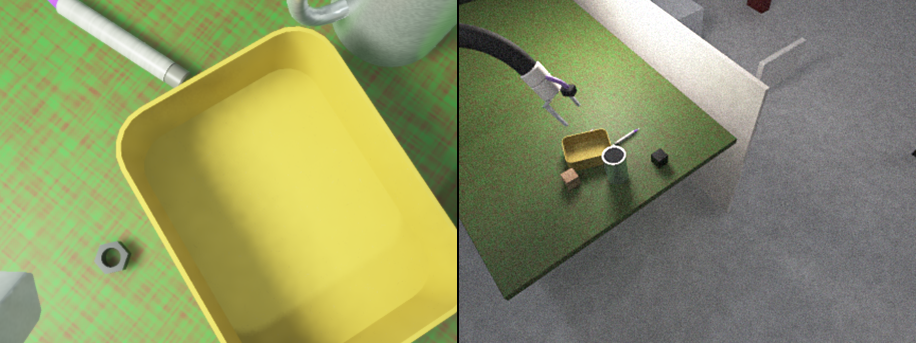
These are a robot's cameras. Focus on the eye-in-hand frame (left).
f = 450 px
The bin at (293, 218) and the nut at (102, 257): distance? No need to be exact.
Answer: A straight line from the bin at (293, 218) to the nut at (102, 257) would be 11 cm long.
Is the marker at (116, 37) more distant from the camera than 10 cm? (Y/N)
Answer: Y.
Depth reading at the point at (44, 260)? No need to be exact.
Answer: From where the picture was taken, the point at (44, 260) is about 26 cm away.
